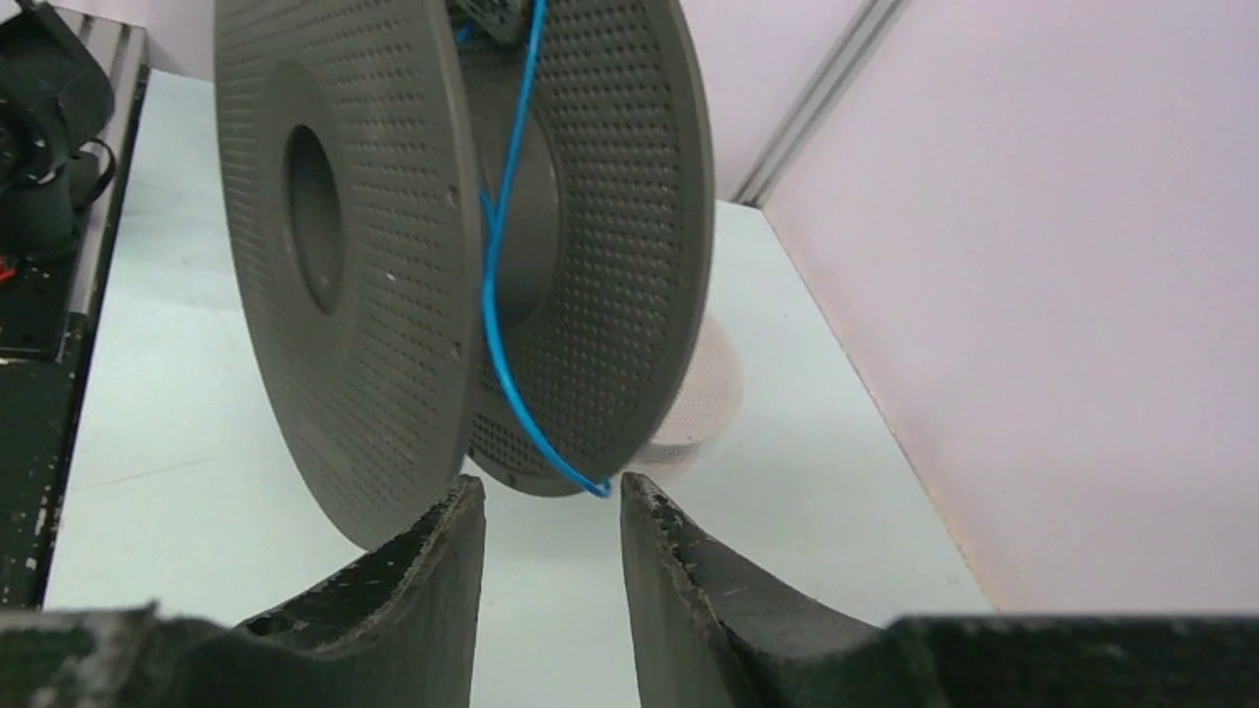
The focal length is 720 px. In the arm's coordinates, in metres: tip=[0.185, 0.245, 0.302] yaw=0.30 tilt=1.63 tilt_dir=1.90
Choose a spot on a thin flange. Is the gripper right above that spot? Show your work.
Thin flange: pixel (342, 113)
Going straight down, the gripper lands: below the picture
Gap right in the picture: about -0.063 m
Gap up in the picture: about 0.080 m
Picture right, in the arm's axes = (cos(yaw), sin(yaw)) = (cos(0.30), sin(0.30)) = (0.955, 0.296)
Picture up, in the arm's axes = (-sin(yaw), cos(yaw)) = (-0.296, 0.955)
Move = gap right * picture right + gap up * picture up = -0.063 * (0.955, 0.296) + 0.080 * (-0.296, 0.955) = (-0.084, 0.058) m
Goal = tip + move = (0.185, 0.245) + (-0.084, 0.058) = (0.101, 0.303) m
Length of the move = sqrt((-0.084)^2 + 0.058^2) = 0.102 m
Lined up (within 0.02 m)? 0.102 >= 0.02, so no
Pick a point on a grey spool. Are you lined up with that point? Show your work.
Grey spool: pixel (599, 336)
Going straight down, the gripper lands: below the picture
Gap right in the picture: about 0.018 m
Gap up in the picture: about 0.065 m
Picture right, in the arm's axes = (cos(yaw), sin(yaw)) = (cos(0.30), sin(0.30)) = (0.955, 0.296)
Picture up, in the arm's axes = (-sin(yaw), cos(yaw)) = (-0.296, 0.955)
Move = gap right * picture right + gap up * picture up = 0.018 * (0.955, 0.296) + 0.065 * (-0.296, 0.955) = (-0.002, 0.067) m
Goal = tip + move = (0.185, 0.245) + (-0.002, 0.067) = (0.183, 0.312) m
Length of the move = sqrt((-0.002)^2 + 0.067^2) = 0.067 m
Lined up (within 0.02 m)? 0.067 >= 0.02, so no
